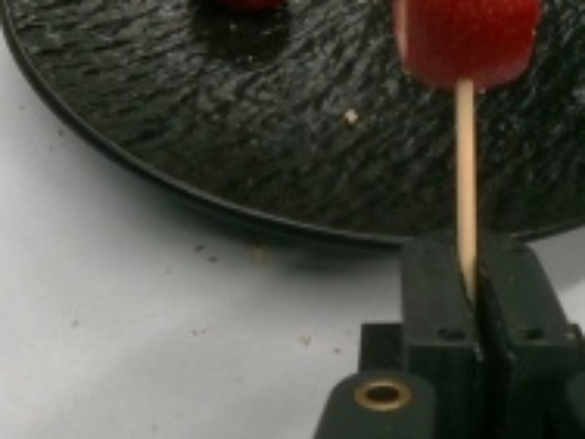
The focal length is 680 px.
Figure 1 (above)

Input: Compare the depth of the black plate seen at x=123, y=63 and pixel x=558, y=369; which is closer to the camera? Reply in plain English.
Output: Weighing the black plate seen at x=123, y=63 against pixel x=558, y=369 for camera distance, the nearer is pixel x=558, y=369.
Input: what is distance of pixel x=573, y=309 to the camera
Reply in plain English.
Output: The distance from the camera to pixel x=573, y=309 comes out to 16.4cm.
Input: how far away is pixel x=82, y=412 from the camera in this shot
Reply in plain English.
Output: From the lens, pixel x=82, y=412 is about 14.2cm away.
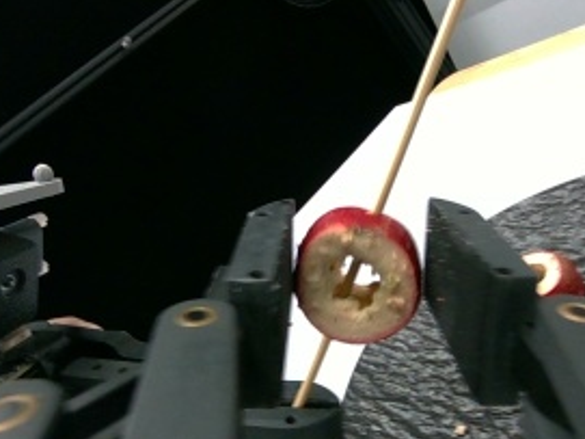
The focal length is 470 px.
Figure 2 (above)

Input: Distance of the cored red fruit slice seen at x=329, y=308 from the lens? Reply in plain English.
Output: Measured from the camera, the cored red fruit slice seen at x=329, y=308 is 8.4cm away.
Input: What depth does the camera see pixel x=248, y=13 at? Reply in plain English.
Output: From the viewpoint of this photo, pixel x=248, y=13 is 140.7cm away.
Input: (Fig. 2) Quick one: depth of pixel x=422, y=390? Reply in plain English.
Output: The estimated depth of pixel x=422, y=390 from the camera is 20.4cm.
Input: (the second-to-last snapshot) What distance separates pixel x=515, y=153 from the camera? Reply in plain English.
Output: Pixel x=515, y=153 has a depth from the camera of 18.0cm.
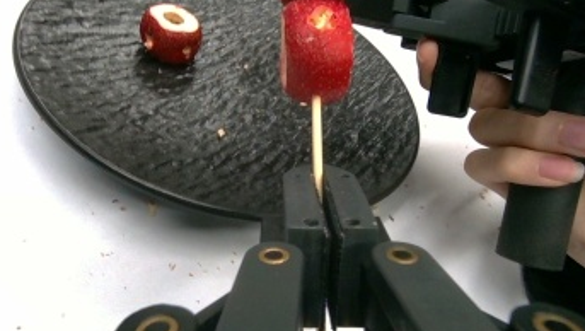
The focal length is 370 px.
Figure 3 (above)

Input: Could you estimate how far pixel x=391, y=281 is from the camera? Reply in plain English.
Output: The range from the camera to pixel x=391, y=281 is 6.2cm.
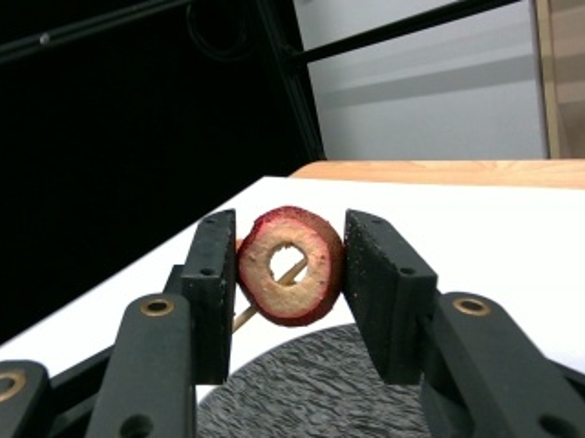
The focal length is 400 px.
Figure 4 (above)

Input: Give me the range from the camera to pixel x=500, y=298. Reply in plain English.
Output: The picture puts pixel x=500, y=298 at a depth of 25.5cm.
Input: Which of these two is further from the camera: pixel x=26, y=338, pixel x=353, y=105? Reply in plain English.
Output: Of pixel x=26, y=338 and pixel x=353, y=105, the more distant from the viewpoint is pixel x=353, y=105.
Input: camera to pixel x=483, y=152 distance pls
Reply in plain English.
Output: The camera is separated from pixel x=483, y=152 by 146.3cm.
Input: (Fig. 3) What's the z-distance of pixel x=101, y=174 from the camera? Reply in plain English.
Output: Seen from the camera, pixel x=101, y=174 lies at a depth of 14.8cm.
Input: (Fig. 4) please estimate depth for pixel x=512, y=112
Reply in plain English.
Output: Pixel x=512, y=112 has a depth from the camera of 134.6cm.
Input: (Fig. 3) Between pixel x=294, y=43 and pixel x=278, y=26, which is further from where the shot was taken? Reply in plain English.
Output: Of pixel x=278, y=26 and pixel x=294, y=43, the more distant from the viewpoint is pixel x=278, y=26.
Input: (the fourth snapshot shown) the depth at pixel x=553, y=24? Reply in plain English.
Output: Measured from the camera, pixel x=553, y=24 is 118.5cm away.
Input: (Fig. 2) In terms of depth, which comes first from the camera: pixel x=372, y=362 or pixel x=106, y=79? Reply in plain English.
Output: In the comparison between pixel x=372, y=362 and pixel x=106, y=79, the closer to the camera is pixel x=372, y=362.
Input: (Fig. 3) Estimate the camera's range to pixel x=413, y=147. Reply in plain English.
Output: The distance between the lens and pixel x=413, y=147 is 19.7cm.
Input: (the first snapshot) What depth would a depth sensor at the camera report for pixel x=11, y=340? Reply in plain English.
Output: The z-distance from the camera to pixel x=11, y=340 is 15.1cm.
